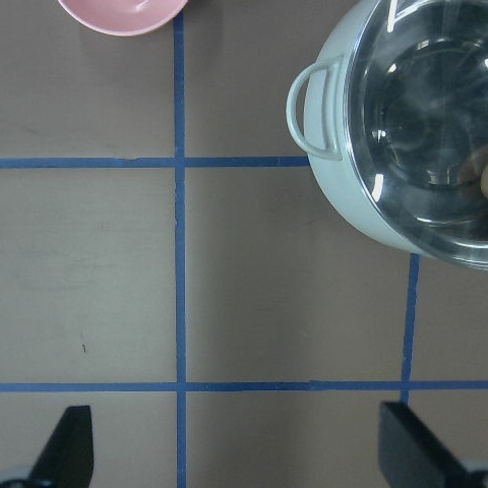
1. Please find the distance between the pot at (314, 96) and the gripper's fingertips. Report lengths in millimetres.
289
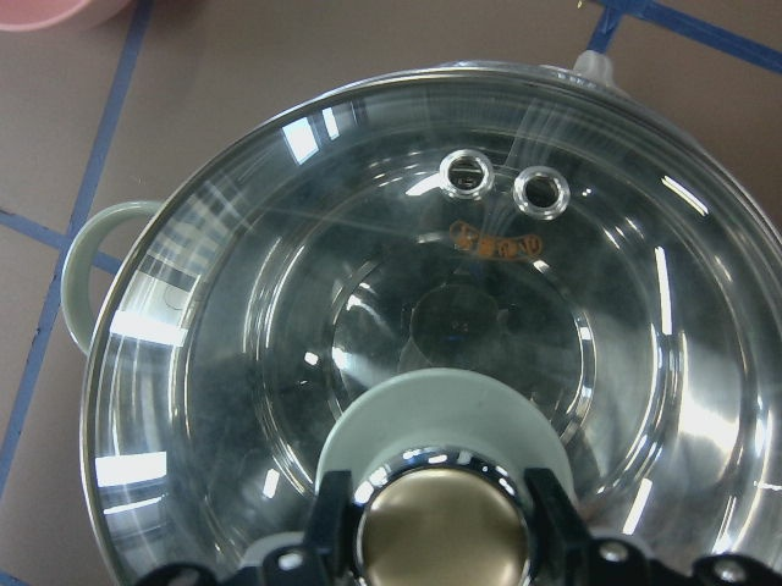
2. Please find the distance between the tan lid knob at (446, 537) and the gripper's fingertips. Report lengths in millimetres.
29
